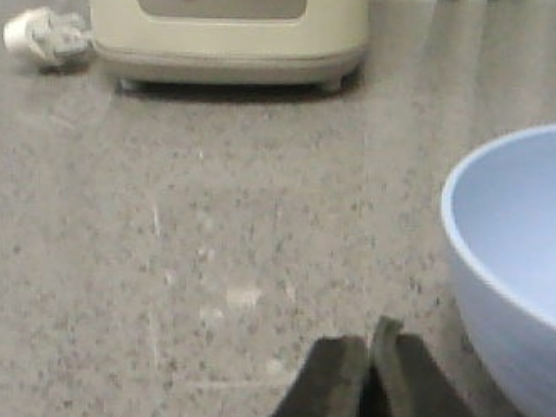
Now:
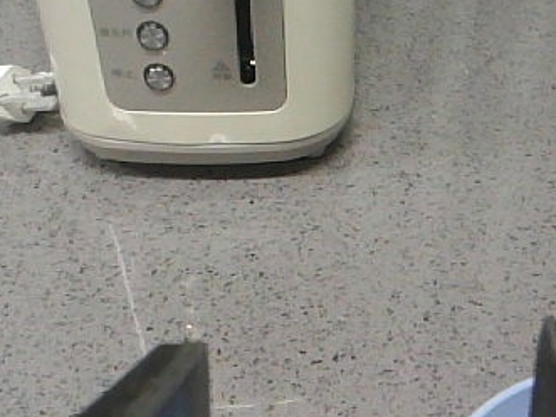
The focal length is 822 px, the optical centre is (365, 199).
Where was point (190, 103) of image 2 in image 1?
[216, 9]
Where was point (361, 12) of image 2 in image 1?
[373, 17]
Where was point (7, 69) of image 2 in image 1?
[43, 14]
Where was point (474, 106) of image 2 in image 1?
[483, 67]
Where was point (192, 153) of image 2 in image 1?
[214, 66]
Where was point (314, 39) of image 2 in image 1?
out of view
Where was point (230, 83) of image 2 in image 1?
out of view
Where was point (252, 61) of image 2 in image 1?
out of view
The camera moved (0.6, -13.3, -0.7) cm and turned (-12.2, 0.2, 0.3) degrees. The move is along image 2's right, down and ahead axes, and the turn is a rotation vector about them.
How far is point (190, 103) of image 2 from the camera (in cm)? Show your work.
In image 1: (216, 9)
Lens distortion: small
With the camera's turn undone = (216, 9) rotated by (12.2, -0.2, -0.3) degrees = (200, -187)
Parallax in y = -187 - 103 = -290 px
Pixels from centre = -187 - 199 = -386 px
Depth = (focal length × move down - pixels from centre × move ahead) / parallax = (822 × (-13.3) - (-386) × (-0.7)) / (-290) = (-10932.6 - 270.2) / (-290) = -11202.8 / (-290) = 38.6 cm
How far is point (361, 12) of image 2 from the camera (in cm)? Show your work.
In image 1: (373, 17)
Lens distortion: small
With the camera's turn undone = (373, 17) rotated by (12.2, -0.2, -0.3) degrees = (369, -179)
Parallax in y = -179 - 12 = -191 px
Pixels from centre = -179 - 199 = -378 px
Depth = (focal length × move down - pixels from centre × move ahead) / parallax = (822 × (-13.3) - (-378) × (-0.7)) / (-191) = (-10932.6 - 264.6) / (-191) = -11197.2 / (-191) = 58.6 cm
